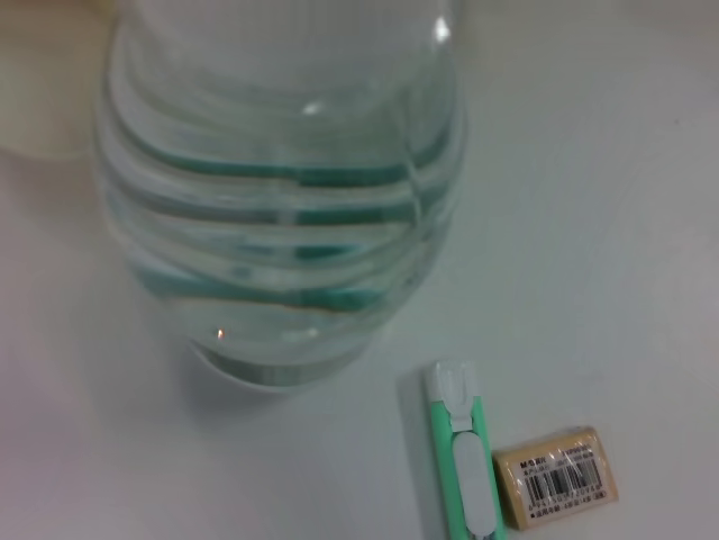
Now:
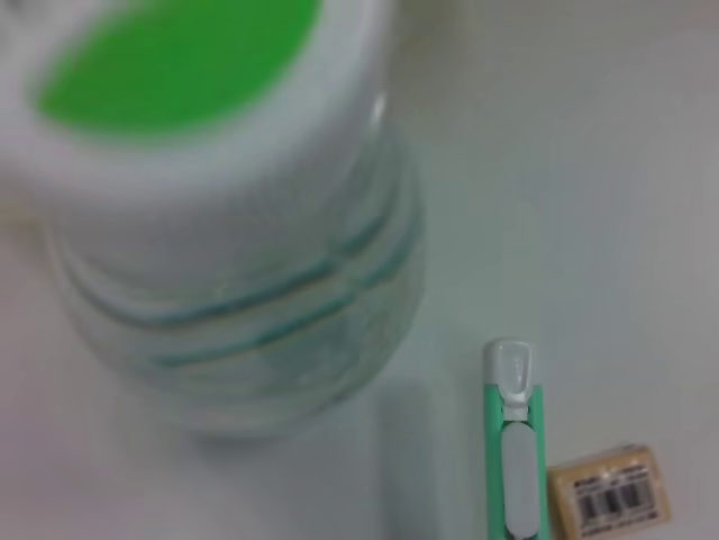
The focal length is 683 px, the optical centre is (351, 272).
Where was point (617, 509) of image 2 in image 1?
[564, 489]
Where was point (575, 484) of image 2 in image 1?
[522, 465]
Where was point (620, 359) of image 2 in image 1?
[570, 353]
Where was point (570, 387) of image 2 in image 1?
[521, 378]
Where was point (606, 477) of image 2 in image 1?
[552, 458]
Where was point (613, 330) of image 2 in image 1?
[564, 325]
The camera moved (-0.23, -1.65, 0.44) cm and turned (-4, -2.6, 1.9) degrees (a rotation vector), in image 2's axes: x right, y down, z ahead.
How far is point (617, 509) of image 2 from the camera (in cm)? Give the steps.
Match in image 1: (564, 489)
Lens distortion: small
Corrected for the turn = (564, 489) rotated by (4, 2.6, -1.9) degrees = (600, 433)
Shift in y = 433 - 509 = -76 px
Pixels from centre = 433 - 272 = 161 px
Depth = (focal length * move down - pixels from centre * move ahead) / shift = (683 * (-1.65) - 161 * 0.44) / (-76) = (-1126.95 - 70.84) / (-76) = -1197.79 / (-76) = 15.8 cm
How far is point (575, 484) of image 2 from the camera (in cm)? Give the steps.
Match in image 1: (522, 465)
Lens distortion: small
Corrected for the turn = (522, 465) rotated by (4, 2.6, -1.9) degrees = (558, 410)
Shift in y = 410 - 484 = -74 px
Pixels from centre = 410 - 272 = 138 px
Depth = (focal length * move down - pixels from centre * move ahead) / shift = (683 * (-1.65) - 138 * 0.44) / (-74) = (-1126.95 - 60.72) / (-74) = -1187.67 / (-74) = 16.0 cm
